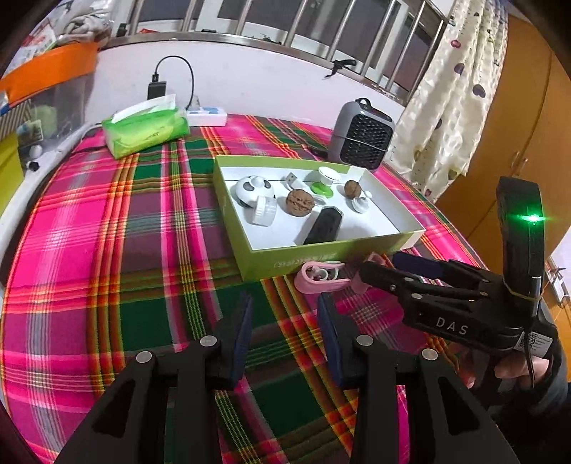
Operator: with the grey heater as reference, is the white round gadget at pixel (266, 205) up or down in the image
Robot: down
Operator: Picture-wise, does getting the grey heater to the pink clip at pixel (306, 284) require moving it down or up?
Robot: down
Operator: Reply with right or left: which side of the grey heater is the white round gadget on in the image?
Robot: left
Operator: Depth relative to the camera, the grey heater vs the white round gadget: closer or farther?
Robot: farther
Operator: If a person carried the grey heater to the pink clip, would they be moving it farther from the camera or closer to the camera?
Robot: closer
